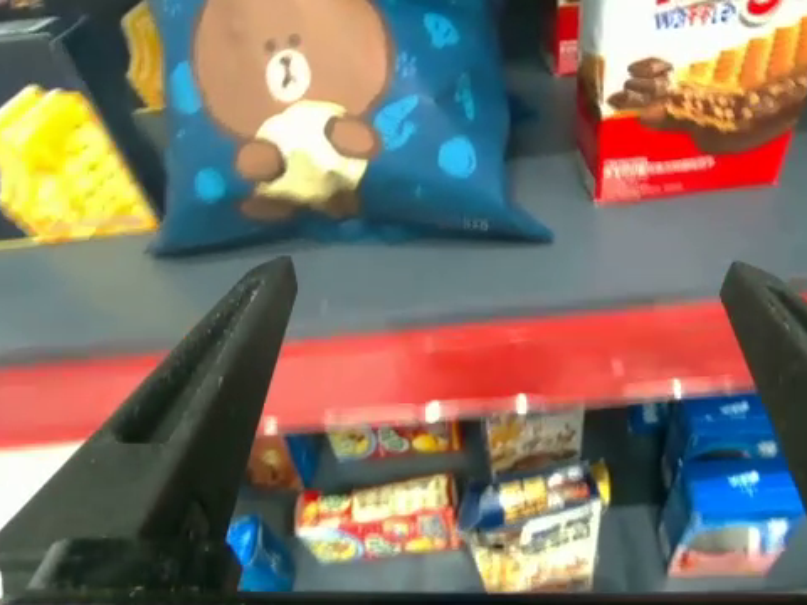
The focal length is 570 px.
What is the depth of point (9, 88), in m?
0.25
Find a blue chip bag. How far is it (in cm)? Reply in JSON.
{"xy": [340, 111], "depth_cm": 22.5}
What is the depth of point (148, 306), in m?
0.26
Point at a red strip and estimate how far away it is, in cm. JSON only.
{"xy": [612, 353], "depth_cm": 24.3}
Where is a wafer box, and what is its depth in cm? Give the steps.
Pixel: (698, 66)
Edge pixels: (579, 101), (806, 101)
Apparent size = 806 − 579 = 227 px
Physical size ≈ 10.5 cm
Depth = focal length × physical size ÷ apparent size = 570 × 10.5 ÷ 227 = 26.4 cm
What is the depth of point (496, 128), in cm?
25.6
